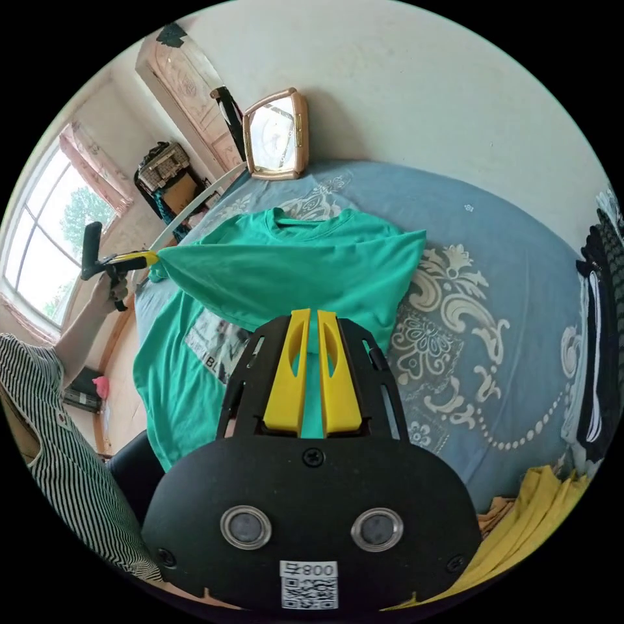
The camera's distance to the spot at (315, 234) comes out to 0.353 m.
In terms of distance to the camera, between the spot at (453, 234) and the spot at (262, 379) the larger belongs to the spot at (453, 234).
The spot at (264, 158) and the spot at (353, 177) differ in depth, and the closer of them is the spot at (353, 177).
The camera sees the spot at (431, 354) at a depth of 0.205 m.
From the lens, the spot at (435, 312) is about 0.224 m away.
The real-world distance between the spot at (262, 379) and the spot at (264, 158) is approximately 0.882 m.
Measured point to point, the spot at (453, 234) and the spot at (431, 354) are 0.230 m apart.
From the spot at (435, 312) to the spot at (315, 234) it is 0.268 m.
